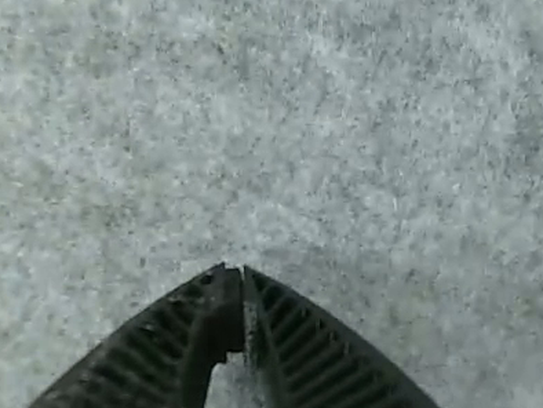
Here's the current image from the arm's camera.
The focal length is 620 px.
### Please report the distance between the lens and the point at (447, 376).
The estimated depth of the point at (447, 376) from the camera is 14.8 cm.

### i need the depth for the point at (306, 164)
As far as I can tell, the point at (306, 164) is 15.0 cm from the camera.

### What's the distance from my viewpoint to the point at (342, 8)?
As far as I can tell, the point at (342, 8) is 15.1 cm from the camera.

### closer one? the point at (364, 309) / the point at (290, 317)
Between the point at (364, 309) and the point at (290, 317), the lens is nearest to the point at (290, 317).

### For this image, determine the depth of the point at (438, 290).
As far as I can tell, the point at (438, 290) is 14.9 cm from the camera.

